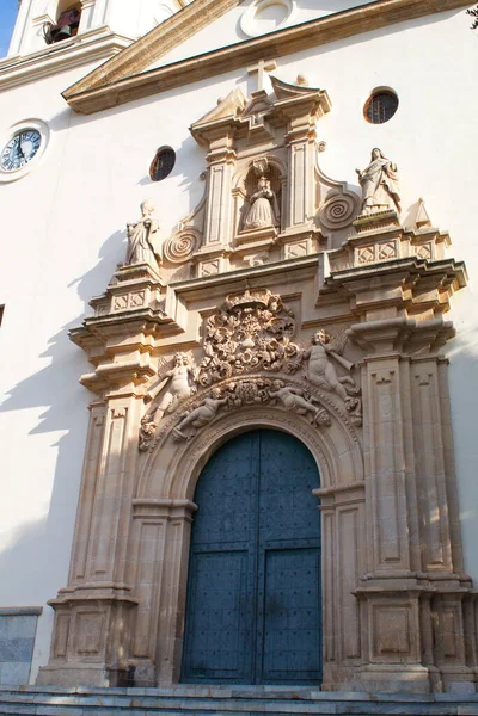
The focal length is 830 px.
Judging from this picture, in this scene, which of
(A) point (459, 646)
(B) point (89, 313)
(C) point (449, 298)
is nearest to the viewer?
(A) point (459, 646)

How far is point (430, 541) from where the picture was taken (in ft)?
32.7

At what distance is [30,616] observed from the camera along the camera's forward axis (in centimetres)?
1205

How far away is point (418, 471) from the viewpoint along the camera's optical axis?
34.1 ft

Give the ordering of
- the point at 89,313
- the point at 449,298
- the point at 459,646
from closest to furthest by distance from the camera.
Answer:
the point at 459,646
the point at 449,298
the point at 89,313

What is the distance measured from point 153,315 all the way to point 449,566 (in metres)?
5.74

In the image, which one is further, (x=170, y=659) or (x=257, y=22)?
(x=257, y=22)

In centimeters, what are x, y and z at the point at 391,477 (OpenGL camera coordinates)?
(188, -148, -1027)

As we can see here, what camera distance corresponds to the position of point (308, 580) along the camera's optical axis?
36.1 ft

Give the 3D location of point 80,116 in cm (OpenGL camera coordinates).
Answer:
(-315, 481, -1656)

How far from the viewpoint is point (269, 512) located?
11656 mm

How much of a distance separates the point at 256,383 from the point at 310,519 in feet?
6.73

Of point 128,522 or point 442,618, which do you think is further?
point 128,522

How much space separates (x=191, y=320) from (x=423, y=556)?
5.15 m

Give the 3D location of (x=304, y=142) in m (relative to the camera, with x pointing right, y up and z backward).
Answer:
(1.06, 3.50, -13.51)

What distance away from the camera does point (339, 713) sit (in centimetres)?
818

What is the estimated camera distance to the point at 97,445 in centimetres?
1264

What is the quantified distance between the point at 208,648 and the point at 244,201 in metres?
7.06

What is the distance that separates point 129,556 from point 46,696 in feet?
7.75

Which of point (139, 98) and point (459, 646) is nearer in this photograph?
point (459, 646)

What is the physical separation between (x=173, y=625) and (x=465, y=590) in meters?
3.96

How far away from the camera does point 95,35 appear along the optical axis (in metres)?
17.6

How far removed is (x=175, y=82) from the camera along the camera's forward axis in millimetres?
15648
